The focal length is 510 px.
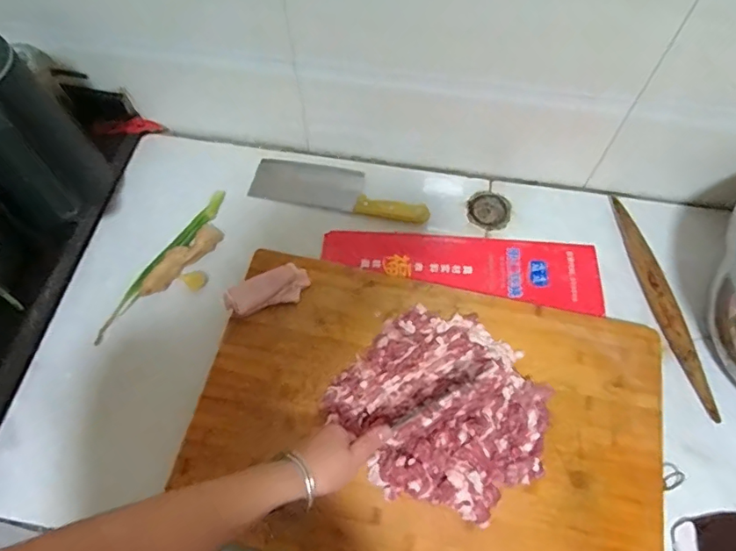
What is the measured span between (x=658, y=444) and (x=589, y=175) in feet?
1.304

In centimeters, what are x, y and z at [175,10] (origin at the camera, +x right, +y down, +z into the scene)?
(-28.5, -39.3, 75.1)

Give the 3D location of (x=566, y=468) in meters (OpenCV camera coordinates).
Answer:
(0.237, 0.229, 0.605)

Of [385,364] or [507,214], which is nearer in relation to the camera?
[385,364]

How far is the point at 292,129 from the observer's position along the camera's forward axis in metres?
0.834

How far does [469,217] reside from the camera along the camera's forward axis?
79.1 cm

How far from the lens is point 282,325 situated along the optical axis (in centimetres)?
68.5

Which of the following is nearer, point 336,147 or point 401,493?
point 401,493

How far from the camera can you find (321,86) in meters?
0.740

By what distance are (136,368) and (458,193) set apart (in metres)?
0.541

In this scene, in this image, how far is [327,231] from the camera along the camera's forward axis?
785mm

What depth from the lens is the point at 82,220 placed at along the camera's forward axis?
0.752 meters

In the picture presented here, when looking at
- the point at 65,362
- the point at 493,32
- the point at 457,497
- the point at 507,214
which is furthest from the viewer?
the point at 507,214

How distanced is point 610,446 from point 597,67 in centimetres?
45.7

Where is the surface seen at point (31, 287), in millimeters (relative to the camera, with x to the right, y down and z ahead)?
(-476, 17, 717)

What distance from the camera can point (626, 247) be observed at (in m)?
0.748

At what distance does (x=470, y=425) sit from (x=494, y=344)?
11.4cm

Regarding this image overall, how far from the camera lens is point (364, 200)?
0.782 m

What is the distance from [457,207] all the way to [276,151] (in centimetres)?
31.8

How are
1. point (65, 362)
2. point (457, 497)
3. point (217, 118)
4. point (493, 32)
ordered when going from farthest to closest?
point (217, 118), point (65, 362), point (493, 32), point (457, 497)

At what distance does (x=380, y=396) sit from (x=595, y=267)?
0.373m

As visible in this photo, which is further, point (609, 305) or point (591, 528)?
point (609, 305)

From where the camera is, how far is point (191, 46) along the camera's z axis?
0.800m
